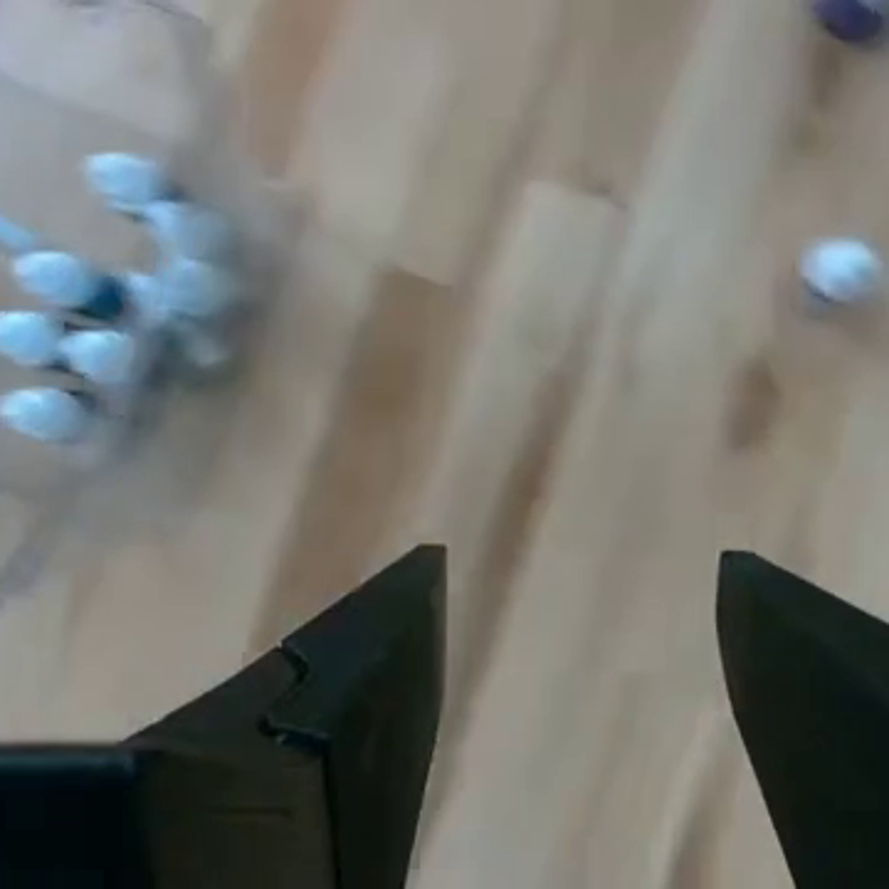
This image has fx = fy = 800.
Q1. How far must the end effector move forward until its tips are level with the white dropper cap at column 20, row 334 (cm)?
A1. It's 16.7 cm.

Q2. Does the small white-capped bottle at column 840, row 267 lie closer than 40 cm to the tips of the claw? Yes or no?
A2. yes

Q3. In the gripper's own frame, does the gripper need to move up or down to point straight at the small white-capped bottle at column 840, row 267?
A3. Go up.

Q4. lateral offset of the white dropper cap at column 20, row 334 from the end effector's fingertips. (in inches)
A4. Probably 7.1 in left.

